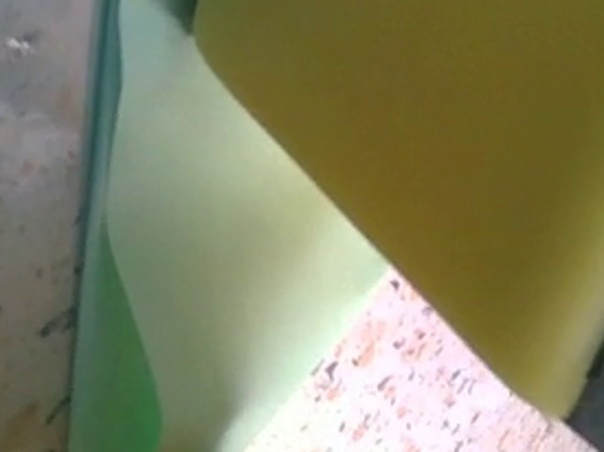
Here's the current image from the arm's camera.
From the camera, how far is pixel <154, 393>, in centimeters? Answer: ~8.8 centimeters
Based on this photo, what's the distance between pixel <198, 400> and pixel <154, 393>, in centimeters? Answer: ~0.8 centimeters
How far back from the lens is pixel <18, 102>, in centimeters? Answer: ~6.1 centimeters
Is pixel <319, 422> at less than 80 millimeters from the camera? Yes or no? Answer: no
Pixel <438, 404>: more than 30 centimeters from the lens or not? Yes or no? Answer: no
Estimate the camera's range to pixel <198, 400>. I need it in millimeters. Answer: ~95 millimeters
